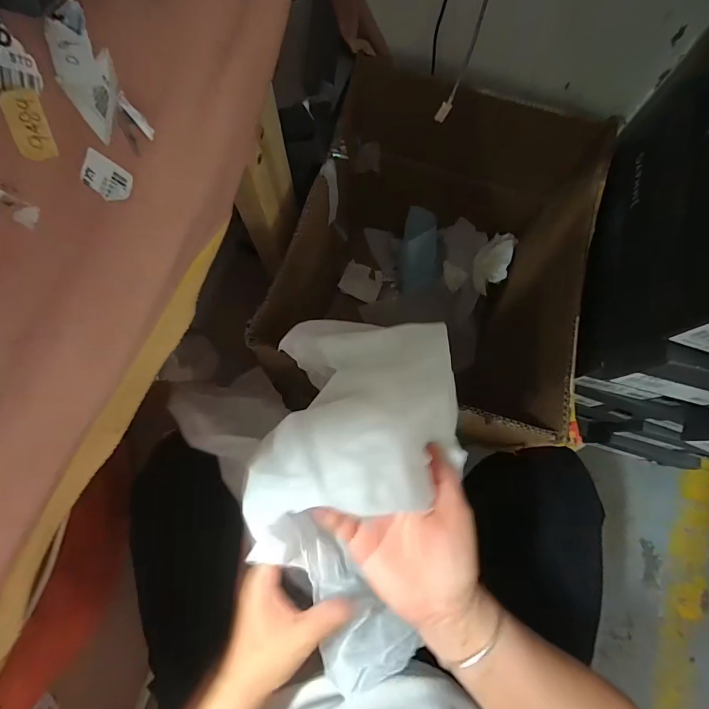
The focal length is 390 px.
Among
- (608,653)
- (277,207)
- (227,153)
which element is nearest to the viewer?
(227,153)

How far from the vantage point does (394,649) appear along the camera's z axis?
0.328 m

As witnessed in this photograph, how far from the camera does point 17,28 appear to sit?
14.4 centimetres

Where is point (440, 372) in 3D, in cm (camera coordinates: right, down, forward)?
(6.8, 1.4, 31.1)

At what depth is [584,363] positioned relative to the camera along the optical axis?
1.499 ft

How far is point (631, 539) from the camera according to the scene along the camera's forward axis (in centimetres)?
74.6

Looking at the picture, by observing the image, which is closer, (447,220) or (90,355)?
(90,355)

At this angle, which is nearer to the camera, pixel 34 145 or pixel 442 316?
pixel 34 145

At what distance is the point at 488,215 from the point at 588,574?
1.890 ft

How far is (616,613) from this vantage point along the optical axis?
714 mm

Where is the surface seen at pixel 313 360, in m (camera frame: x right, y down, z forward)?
(-0.036, 0.005, 0.348)

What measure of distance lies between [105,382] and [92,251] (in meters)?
0.079

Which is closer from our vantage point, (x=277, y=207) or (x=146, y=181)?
(x=146, y=181)

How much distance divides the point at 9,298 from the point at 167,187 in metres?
0.102

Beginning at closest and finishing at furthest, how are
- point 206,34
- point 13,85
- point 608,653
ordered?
1. point 13,85
2. point 206,34
3. point 608,653

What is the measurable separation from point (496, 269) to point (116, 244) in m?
0.634

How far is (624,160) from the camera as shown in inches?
19.31

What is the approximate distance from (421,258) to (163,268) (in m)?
0.583

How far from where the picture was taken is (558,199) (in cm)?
62.6

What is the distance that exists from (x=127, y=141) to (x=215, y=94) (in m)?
0.063

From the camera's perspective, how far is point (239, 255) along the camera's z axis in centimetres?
67.3

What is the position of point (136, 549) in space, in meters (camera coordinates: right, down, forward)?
(-0.231, 0.207, 0.416)

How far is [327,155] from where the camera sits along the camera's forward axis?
17.89 inches
